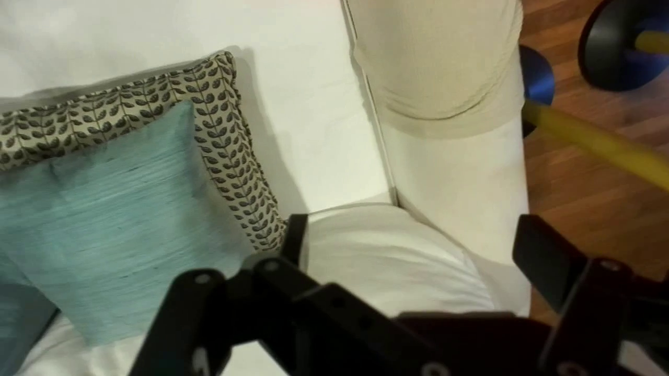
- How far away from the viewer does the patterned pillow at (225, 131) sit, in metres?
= 0.688
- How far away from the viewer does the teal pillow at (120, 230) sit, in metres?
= 0.555
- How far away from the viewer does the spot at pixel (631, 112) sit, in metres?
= 1.470
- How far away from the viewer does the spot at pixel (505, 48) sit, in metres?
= 0.626
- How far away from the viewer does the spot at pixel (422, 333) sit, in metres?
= 0.090
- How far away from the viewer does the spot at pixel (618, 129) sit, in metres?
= 1.497
